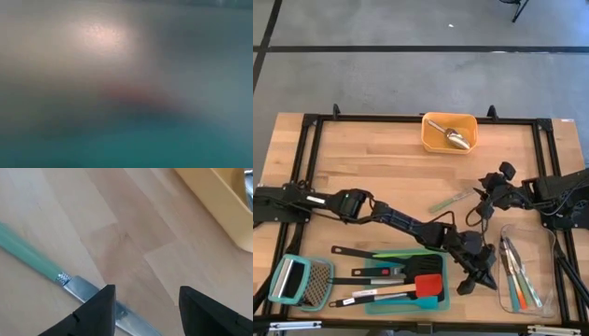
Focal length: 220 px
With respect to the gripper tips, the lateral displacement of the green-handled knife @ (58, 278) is 73 millimetres to the left.
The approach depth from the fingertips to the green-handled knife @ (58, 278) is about 84 millimetres.
